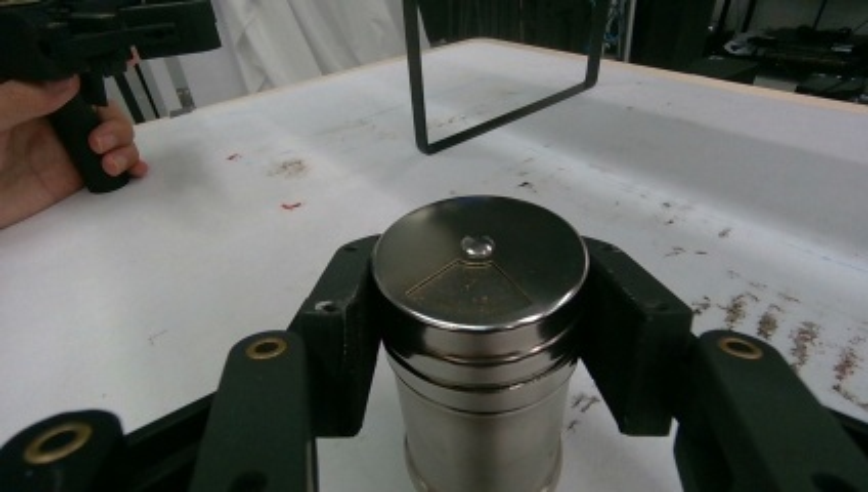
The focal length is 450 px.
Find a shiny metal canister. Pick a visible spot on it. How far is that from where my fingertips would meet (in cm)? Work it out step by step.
Where the fingertips would meet: at (469, 270), depth ~ 11.2 cm
Shiny metal canister: at (480, 261), depth ~ 8.3 cm
Forward = object depth - fingertip depth = 8.3 - 11.2 = -2.9 cm
Right of the fingertips ~ 0.0 cm
Down from the fingertips ~ -0.3 cm
Total distance = sqrt(forward**2 + right**2 + down**2) = sqrt((-2.9)**2 + 0.0**2 + (-0.3)**2) = 2.9 cm
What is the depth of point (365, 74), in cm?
47.7
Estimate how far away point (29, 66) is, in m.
0.21
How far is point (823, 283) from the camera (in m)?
0.18
